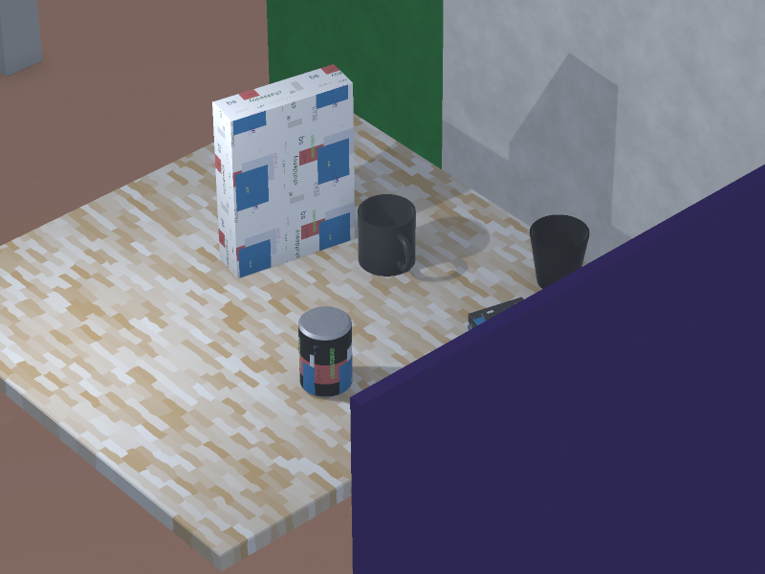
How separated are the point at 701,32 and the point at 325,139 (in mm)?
592

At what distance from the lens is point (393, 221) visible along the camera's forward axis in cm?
431.0

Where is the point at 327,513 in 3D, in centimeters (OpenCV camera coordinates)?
(-9.6, 39.4, 505.5)

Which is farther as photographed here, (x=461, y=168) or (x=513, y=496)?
(x=461, y=168)

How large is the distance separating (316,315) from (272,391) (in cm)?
13.1

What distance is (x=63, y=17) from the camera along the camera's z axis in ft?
20.789

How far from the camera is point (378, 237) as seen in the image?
166.51 inches

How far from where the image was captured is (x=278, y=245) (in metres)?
4.272

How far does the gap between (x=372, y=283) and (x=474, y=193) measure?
27.3 centimetres

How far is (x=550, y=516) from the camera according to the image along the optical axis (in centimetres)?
372.2

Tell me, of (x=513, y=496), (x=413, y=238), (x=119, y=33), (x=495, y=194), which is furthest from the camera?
(x=119, y=33)

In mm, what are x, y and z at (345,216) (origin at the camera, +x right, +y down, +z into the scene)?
(-55, -104, 4309)

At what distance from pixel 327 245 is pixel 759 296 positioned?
0.770 meters

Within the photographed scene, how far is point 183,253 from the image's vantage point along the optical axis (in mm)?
4318

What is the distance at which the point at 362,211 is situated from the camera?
14.022 ft

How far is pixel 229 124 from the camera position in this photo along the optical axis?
4101 millimetres

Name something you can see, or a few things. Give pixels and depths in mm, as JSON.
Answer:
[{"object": "can", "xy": [325, 351], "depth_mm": 3995}, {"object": "box", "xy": [284, 170], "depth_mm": 4198}]

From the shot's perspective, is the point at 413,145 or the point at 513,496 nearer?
the point at 513,496
